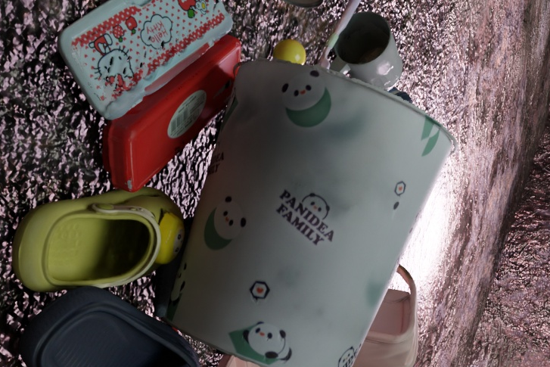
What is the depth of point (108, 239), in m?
0.56
